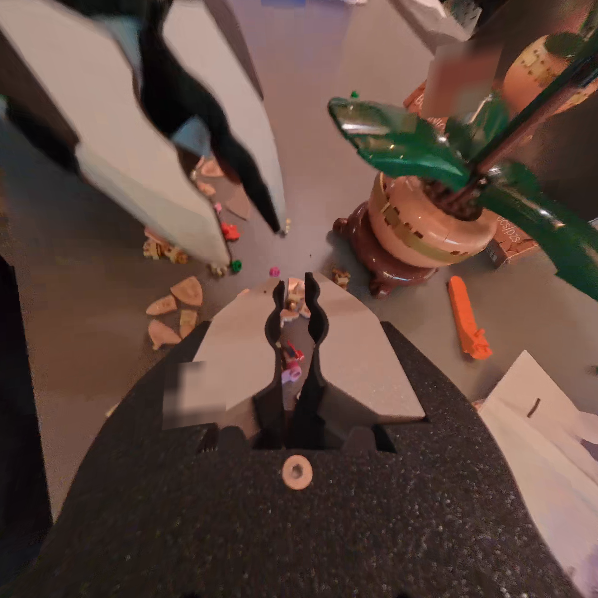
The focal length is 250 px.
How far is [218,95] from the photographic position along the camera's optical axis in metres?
0.099

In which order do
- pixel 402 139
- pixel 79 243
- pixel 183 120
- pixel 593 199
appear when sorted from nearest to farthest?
pixel 402 139 → pixel 183 120 → pixel 79 243 → pixel 593 199

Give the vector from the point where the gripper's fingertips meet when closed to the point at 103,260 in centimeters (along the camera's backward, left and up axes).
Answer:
(-0.4, 11.3, 1.2)

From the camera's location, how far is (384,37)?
393mm

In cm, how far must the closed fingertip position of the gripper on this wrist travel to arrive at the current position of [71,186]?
15.5

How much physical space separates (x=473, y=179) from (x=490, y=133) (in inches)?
1.31

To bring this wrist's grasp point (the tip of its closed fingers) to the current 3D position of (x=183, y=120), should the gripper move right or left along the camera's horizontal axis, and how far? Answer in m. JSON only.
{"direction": "left", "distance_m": 0.052}

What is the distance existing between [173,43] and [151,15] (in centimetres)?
1.8

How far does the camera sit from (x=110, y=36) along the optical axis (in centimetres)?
8.0

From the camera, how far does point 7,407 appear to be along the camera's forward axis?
0.670ft

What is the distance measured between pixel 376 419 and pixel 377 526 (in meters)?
0.022

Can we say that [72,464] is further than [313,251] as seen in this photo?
No

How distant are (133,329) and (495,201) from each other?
0.654 ft

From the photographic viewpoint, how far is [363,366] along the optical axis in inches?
3.00

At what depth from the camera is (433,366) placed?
76mm

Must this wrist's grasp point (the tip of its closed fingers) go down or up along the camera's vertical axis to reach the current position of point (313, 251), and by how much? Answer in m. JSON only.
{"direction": "up", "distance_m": 0.026}

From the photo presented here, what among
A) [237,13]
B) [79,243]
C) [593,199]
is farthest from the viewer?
[237,13]

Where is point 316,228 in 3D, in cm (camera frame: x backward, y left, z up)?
(-20.5, -1.4, 5.7)

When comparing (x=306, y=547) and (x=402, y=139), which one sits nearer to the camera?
(x=306, y=547)

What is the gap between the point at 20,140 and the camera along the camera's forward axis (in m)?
0.160

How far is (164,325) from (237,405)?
97 millimetres

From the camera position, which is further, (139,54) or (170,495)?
(139,54)

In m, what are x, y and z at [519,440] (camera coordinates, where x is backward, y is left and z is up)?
(-0.165, -0.145, -0.093)

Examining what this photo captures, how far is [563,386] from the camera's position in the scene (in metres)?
0.220

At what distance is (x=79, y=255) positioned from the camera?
14.5 cm

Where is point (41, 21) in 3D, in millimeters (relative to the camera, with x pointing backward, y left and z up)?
(-71, 73, 79)
